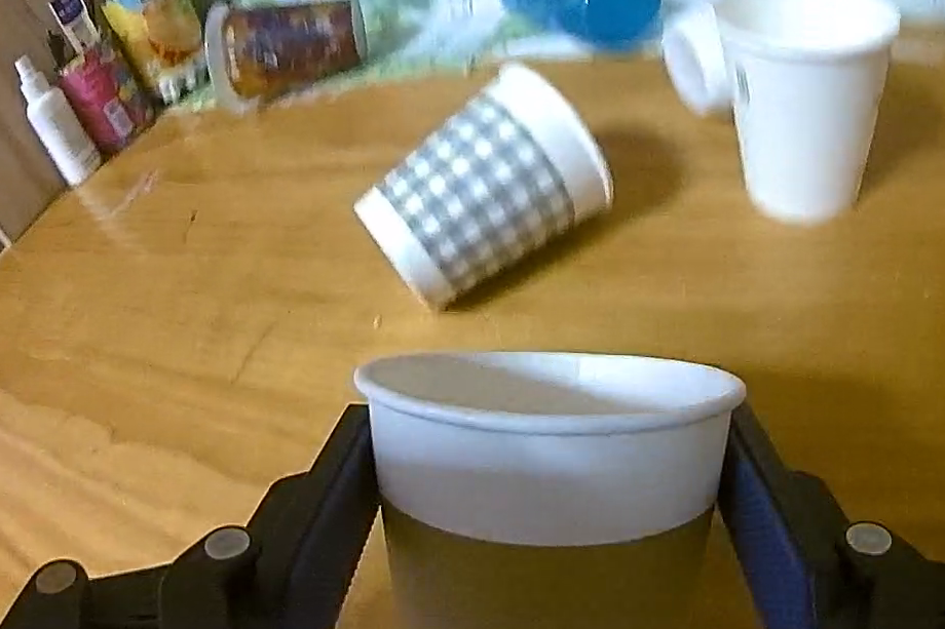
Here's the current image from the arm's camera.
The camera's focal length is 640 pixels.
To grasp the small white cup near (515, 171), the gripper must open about 6 cm.
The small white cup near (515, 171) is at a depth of 23 cm.
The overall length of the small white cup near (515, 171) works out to 9 cm.
